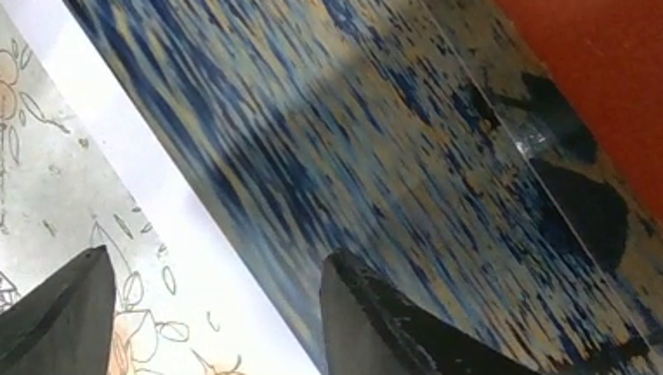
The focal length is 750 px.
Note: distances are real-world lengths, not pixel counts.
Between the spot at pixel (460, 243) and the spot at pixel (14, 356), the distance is 0.09 m.
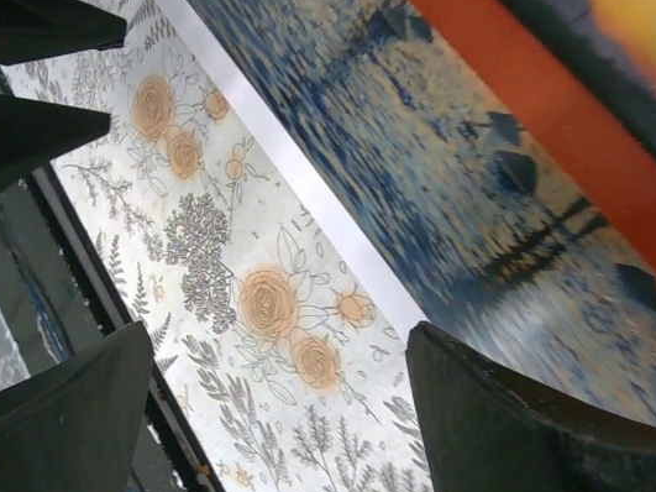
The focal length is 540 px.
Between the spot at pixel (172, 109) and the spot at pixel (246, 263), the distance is 0.11 m.
